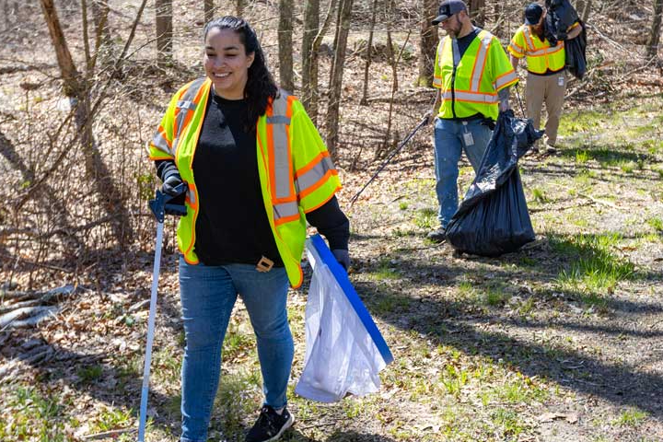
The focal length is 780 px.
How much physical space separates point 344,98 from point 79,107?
7211 mm

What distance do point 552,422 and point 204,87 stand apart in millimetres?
2351

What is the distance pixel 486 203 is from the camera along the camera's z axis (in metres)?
5.88

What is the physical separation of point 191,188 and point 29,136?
5.05m

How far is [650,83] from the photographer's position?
15.5m

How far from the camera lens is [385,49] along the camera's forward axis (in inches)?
740

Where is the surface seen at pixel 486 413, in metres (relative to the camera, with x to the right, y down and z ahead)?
(0.80, 1.00, 3.99)

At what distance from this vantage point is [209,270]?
3331 millimetres

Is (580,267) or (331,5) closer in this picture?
(580,267)

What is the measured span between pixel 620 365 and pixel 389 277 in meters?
2.05

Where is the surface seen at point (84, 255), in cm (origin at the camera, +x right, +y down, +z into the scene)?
(-216, 30, 695)

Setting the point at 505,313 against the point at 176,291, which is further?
the point at 176,291

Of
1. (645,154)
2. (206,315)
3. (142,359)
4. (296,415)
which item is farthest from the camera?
(645,154)

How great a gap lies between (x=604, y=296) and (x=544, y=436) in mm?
1757

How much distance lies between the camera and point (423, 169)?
10190 millimetres

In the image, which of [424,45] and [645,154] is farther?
[424,45]

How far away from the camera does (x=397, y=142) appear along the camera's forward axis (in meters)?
11.7

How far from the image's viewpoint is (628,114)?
12.4m

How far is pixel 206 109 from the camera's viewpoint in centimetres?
326

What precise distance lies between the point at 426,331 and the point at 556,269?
135 centimetres

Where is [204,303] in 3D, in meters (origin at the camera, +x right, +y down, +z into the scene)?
(-0.54, 0.35, 3.35)

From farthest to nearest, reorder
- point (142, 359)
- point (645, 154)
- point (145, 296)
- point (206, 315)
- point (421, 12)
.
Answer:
point (421, 12) → point (645, 154) → point (145, 296) → point (142, 359) → point (206, 315)

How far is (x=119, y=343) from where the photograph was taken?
539 centimetres
